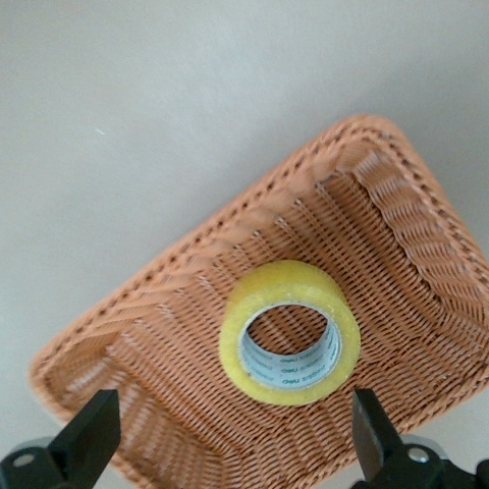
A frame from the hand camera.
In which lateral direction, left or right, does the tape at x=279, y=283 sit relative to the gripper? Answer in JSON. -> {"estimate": "right"}
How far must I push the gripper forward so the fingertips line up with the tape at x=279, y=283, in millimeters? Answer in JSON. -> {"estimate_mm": 136}
